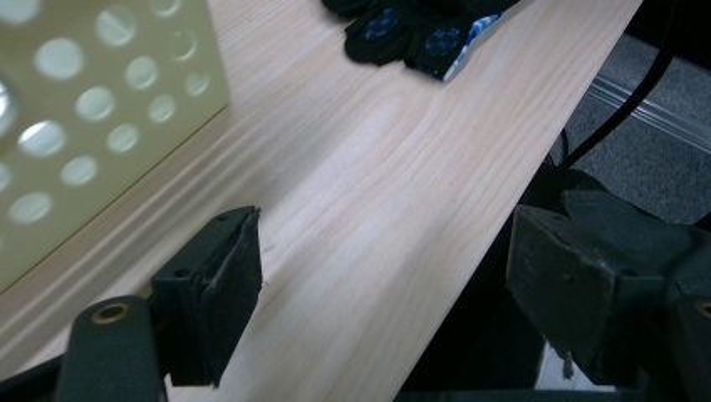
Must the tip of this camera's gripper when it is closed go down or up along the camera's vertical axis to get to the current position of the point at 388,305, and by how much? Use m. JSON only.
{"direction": "down", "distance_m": 0.026}

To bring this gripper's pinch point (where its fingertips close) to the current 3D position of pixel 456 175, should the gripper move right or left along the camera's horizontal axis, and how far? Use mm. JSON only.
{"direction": "right", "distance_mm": 29}

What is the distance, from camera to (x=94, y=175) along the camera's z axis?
11.0cm

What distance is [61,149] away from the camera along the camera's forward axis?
96mm

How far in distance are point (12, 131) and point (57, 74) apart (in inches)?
0.65

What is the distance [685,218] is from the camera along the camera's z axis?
0.924m

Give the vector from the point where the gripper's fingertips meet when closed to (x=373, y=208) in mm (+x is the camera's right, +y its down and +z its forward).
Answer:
(-3, -5, 18)

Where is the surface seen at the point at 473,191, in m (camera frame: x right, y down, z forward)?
(0.044, -0.004, 0.137)

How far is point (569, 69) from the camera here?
0.171 metres

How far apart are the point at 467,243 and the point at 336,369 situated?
60mm

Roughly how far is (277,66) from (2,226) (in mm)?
109

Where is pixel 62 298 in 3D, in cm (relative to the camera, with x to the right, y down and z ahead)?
(-8.9, 3.0, 11.0)

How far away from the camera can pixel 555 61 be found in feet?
0.566

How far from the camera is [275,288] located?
0.116m

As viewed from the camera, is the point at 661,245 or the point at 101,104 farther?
the point at 661,245

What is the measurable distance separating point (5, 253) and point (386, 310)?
0.110 meters

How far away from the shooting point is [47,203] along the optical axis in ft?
0.336

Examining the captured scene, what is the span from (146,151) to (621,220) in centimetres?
26.5

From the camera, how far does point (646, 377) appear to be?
0.061 metres

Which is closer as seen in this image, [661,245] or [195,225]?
[195,225]

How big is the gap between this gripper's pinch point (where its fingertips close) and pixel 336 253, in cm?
2.1

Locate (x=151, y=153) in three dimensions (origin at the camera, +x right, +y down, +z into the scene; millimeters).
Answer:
(-70, -17, 125)

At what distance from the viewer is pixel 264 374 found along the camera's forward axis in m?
0.105

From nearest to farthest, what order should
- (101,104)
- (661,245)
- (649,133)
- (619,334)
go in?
(619,334), (101,104), (661,245), (649,133)

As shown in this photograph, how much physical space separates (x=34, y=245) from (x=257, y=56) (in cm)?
10.8

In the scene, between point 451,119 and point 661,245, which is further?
point 661,245

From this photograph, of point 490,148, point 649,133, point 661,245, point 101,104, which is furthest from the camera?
point 649,133
